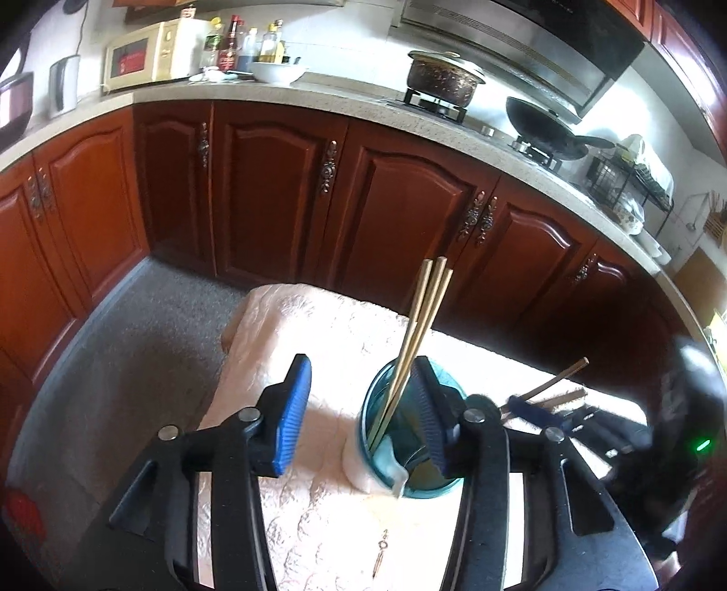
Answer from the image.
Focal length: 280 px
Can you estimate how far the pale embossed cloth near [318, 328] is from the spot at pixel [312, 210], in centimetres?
Approximately 50.6 cm
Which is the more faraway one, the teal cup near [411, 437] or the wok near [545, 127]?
The wok
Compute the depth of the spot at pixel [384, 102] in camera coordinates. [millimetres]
Approximately 595 mm
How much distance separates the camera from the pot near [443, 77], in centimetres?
Approximately 58.0 cm
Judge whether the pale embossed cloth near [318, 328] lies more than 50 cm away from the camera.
No
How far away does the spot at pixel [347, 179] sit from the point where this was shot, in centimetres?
Approximately 68.8 cm
